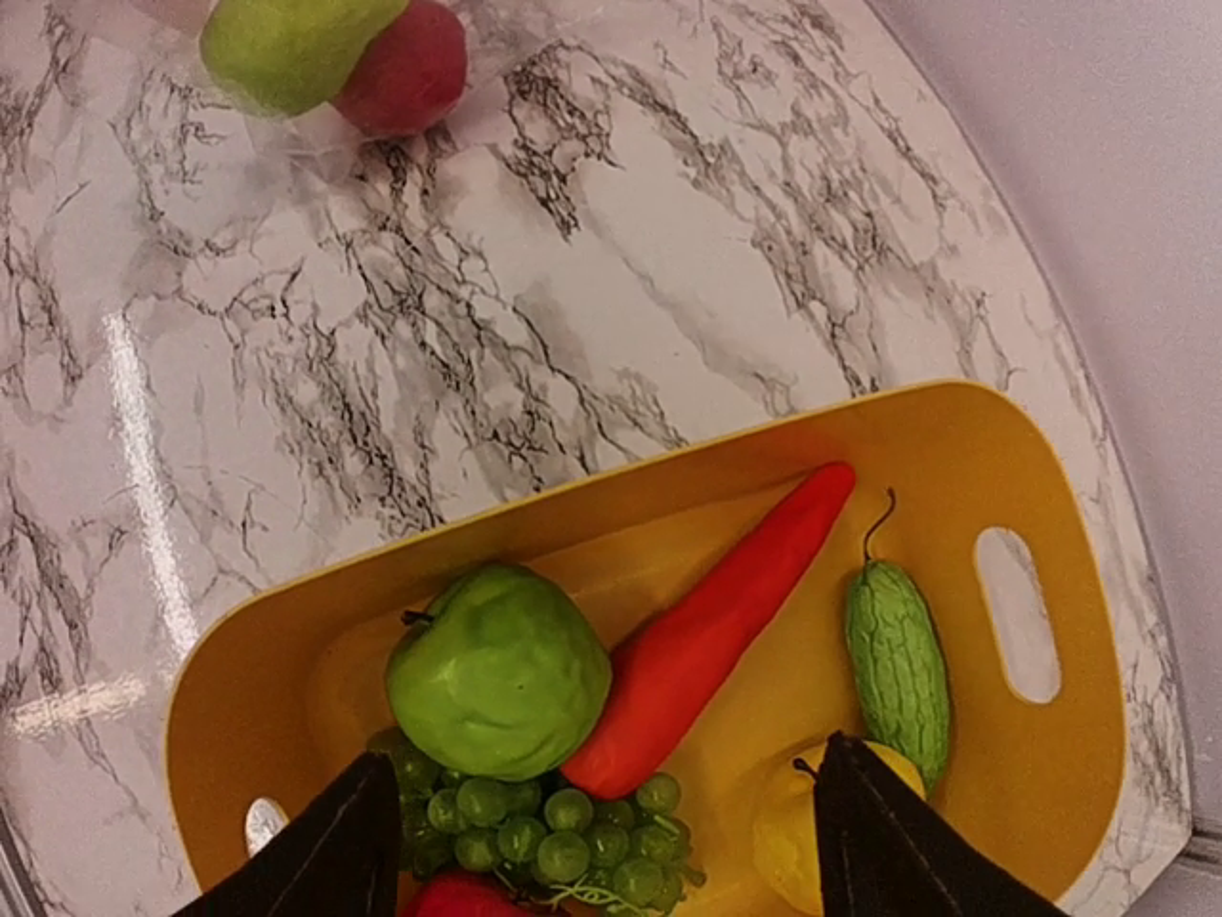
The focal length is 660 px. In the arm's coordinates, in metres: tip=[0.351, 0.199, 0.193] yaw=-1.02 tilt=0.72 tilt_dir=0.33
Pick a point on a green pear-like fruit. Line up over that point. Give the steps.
Green pear-like fruit: pixel (499, 688)
Where the gripper would land: (533, 703)
Gap right in the image ≈ -0.011 m
Gap up in the image ≈ 0.005 m
Image right, in the arm's axes = (cos(yaw), sin(yaw)) = (cos(-1.02), sin(-1.02)) = (0.523, -0.852)
Image up, in the arm's axes = (-sin(yaw), cos(yaw)) = (0.852, 0.523)
Move = gap right * image right + gap up * image up = -0.011 * (0.523, -0.852) + 0.005 * (0.852, 0.523) = (-0.001, 0.012) m
Target = tip + move = (0.351, 0.199) + (-0.001, 0.012) = (0.350, 0.211) m
Length of the move = sqrt((-0.001)^2 + 0.012^2) = 0.012 m
Lined up already (within 0.02 m)? 0.012 < 0.02, so yes
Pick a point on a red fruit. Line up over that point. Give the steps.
Red fruit: pixel (409, 77)
Where the gripper would land: (533, 703)
Gap right in the image ≈ -0.061 m
Gap up in the image ≈ 0.252 m
Image right, in the arm's axes = (cos(yaw), sin(yaw)) = (cos(-1.02), sin(-1.02)) = (0.523, -0.852)
Image up, in the arm's axes = (-sin(yaw), cos(yaw)) = (0.852, 0.523)
Move = gap right * image right + gap up * image up = -0.061 * (0.523, -0.852) + 0.252 * (0.852, 0.523) = (0.183, 0.184) m
Target = tip + move = (0.351, 0.199) + (0.183, 0.184) = (0.534, 0.383) m
Length of the move = sqrt(0.183^2 + 0.184^2) = 0.260 m
Lined up already (within 0.02 m)? 0.260 >= 0.02, so no
